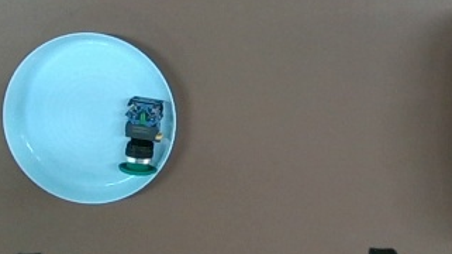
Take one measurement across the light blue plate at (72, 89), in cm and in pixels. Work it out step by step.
Actual size ≈ 18.3 cm
Edges: (90, 33), (90, 202)
Size in the image = 202 − 33 = 169 px
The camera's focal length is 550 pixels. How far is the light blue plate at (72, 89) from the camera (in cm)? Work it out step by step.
Depth = focal length × actual size ÷ size in the image = 550 × 18.3 ÷ 169 = 59.6 cm
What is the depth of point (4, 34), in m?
0.588
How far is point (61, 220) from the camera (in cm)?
60.8
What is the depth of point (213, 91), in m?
0.589
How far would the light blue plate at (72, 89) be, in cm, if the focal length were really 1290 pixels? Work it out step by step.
Depth = focal length × actual size ÷ size in the image = 1290 × 18.3 ÷ 169 = 139.7 cm
